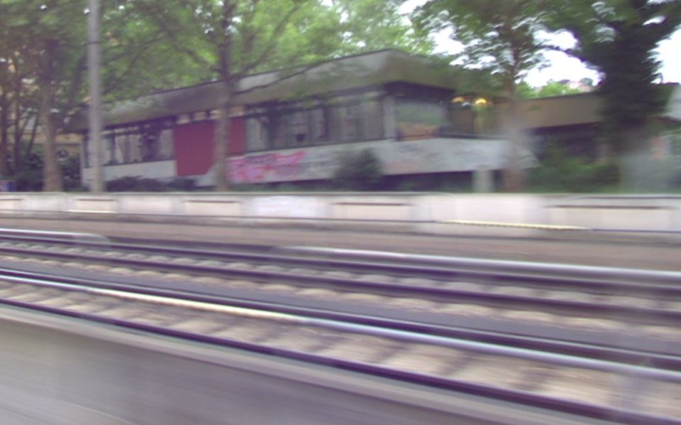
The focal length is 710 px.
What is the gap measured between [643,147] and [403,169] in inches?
348

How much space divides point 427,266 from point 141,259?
457 centimetres

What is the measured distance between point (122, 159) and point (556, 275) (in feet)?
117

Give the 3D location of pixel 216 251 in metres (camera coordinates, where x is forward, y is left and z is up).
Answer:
(12.55, 2.21, -0.69)

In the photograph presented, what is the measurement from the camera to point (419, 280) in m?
10.3

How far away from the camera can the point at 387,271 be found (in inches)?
425

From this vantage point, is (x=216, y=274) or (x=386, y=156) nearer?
(x=216, y=274)

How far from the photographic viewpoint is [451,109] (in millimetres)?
34064

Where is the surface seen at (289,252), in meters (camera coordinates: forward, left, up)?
(12.32, 0.89, -0.68)

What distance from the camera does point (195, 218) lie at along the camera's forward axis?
16.9 metres

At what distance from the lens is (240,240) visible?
1321 cm

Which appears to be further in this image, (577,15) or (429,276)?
(577,15)

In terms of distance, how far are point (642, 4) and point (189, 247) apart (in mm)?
21540

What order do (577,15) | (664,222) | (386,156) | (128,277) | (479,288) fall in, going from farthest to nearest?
(386,156) → (577,15) → (664,222) → (128,277) → (479,288)

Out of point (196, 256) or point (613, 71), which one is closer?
point (196, 256)

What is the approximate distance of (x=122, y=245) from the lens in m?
13.8

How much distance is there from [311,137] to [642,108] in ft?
50.2

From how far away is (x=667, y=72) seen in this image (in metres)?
27.8

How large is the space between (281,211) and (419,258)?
5064 mm

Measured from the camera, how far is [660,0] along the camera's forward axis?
27.5 meters

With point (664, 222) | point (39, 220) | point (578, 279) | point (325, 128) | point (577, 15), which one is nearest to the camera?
point (39, 220)

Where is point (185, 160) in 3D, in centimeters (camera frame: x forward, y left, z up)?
(3484, 777, 248)

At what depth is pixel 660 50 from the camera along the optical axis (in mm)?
24203
